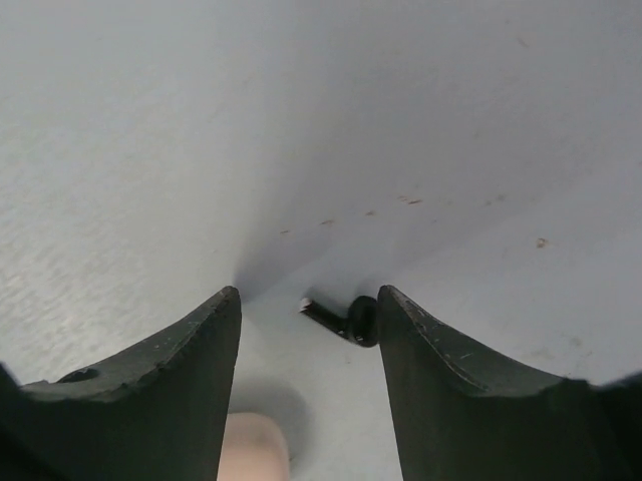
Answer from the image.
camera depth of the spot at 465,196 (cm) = 16
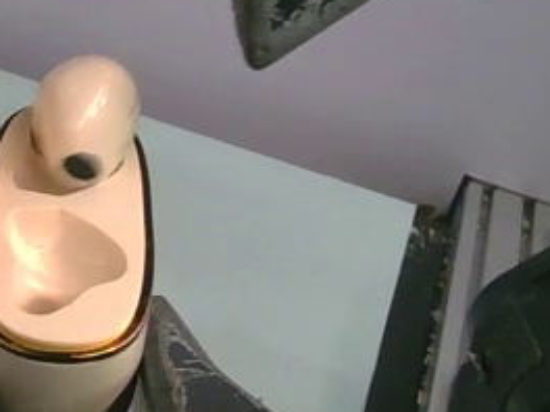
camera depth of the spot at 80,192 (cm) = 12
